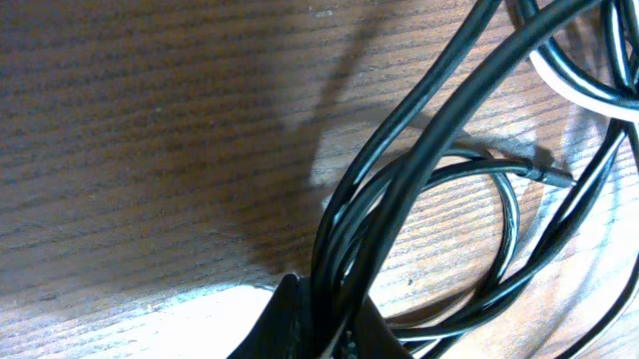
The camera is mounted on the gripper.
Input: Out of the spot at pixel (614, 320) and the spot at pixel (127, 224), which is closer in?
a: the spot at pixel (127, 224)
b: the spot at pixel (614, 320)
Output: a
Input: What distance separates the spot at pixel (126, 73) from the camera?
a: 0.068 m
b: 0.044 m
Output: a
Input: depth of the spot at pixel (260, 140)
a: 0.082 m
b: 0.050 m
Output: a
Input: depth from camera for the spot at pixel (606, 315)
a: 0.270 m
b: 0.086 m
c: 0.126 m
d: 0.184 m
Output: d
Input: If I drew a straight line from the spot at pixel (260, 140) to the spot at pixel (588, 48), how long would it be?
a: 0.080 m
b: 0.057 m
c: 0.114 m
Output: c
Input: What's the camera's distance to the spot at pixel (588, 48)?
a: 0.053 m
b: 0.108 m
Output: b
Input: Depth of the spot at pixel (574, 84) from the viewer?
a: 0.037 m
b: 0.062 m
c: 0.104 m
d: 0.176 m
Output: c
